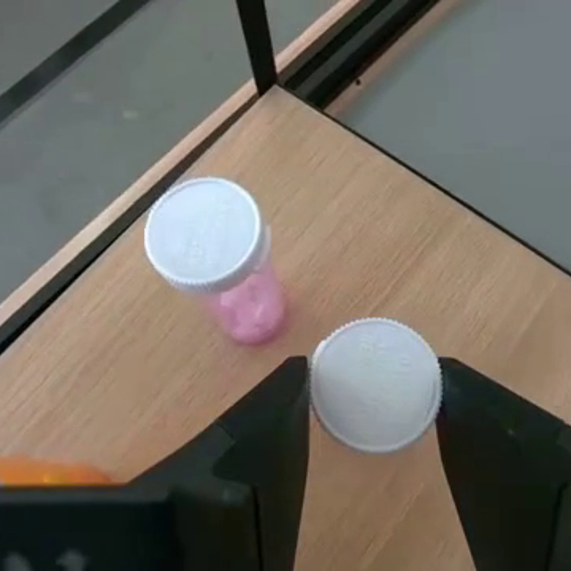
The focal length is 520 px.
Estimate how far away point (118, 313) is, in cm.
17.3
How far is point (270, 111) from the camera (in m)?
0.202
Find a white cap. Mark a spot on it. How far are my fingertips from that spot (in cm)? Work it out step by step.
Where the fingertips would meet: pixel (374, 380), depth ≈ 11.0 cm
White cap: pixel (376, 371), depth ≈ 10.7 cm
Ahead = object depth − fingertip depth = 10.7 − 11.0 = -0.3 cm
Right of the fingertips ≈ 0.0 cm
Down from the fingertips ≈ -0.2 cm
Total distance = √(ahead² + right² + down²) = √((-0.3)² + 0.0² + (-0.2)²) = 0.4 cm
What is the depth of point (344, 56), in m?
0.249
